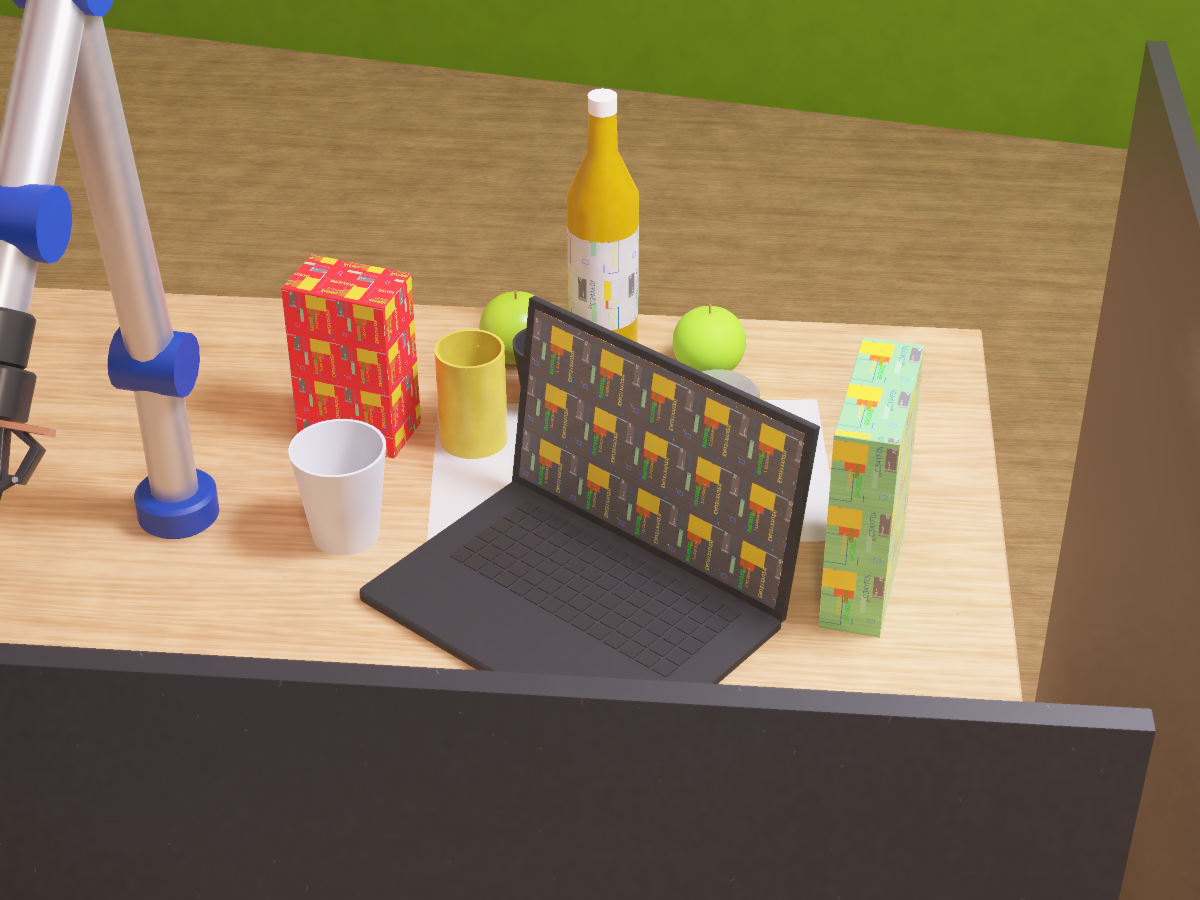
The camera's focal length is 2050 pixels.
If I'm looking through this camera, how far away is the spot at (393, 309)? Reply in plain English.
It's about 2.01 meters away.
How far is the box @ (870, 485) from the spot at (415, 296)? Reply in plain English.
It's about 2.25 meters.
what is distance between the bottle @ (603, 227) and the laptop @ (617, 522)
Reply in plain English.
Somewhere around 0.34 meters.
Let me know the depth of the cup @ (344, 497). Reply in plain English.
1.92 meters, roughly.
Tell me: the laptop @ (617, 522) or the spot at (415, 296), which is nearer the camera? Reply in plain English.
The laptop @ (617, 522) is nearer the lens.
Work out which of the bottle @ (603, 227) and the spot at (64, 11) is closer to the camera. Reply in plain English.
The spot at (64, 11) is nearer.
